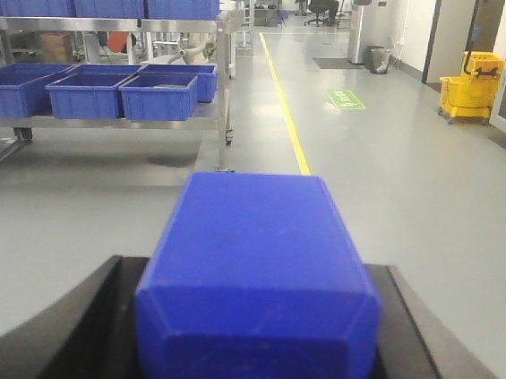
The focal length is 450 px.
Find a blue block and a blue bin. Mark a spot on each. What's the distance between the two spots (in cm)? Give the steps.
Blue block: pixel (257, 302), depth ≈ 7.5 cm
Blue bin: pixel (154, 98), depth ≈ 221.9 cm
Difference in the image plane ≈ 66.4 cm
Depth difference = 221.9 - 7.5 = 214.4 cm
Distance = sqrt(difference in the image plane^2 + depth difference^2) = sqrt(66.4^2 + 214.4^2) = 224.4 cm
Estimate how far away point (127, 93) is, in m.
2.212
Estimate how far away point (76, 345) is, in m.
0.077
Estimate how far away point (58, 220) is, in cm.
216.7
